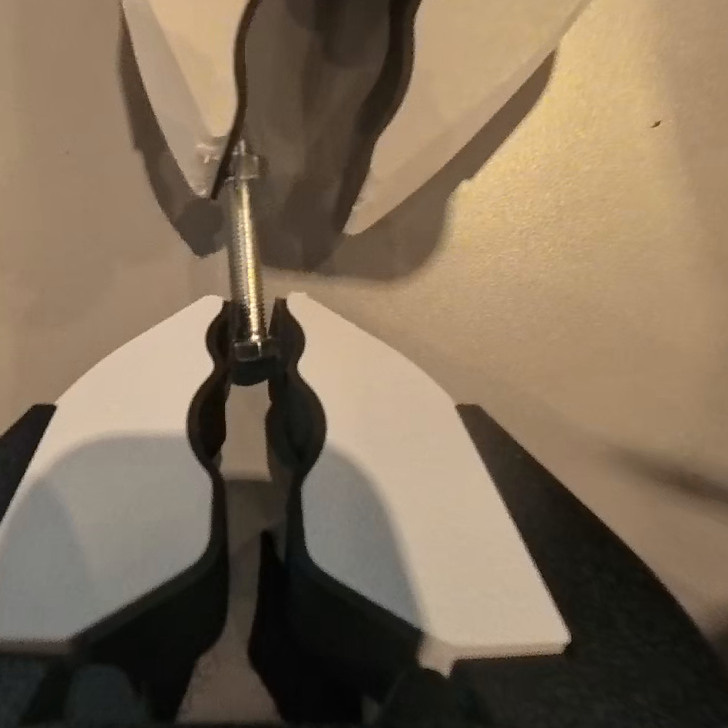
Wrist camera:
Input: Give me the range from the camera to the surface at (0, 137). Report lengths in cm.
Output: 13.8 centimetres
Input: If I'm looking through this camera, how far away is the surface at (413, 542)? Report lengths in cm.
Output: 7.7 centimetres
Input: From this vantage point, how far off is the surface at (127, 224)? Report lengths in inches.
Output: 5.6 inches
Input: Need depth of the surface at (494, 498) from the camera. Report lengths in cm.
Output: 8.5 centimetres
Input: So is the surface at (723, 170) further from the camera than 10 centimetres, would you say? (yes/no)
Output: Yes
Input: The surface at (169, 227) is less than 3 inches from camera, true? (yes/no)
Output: No
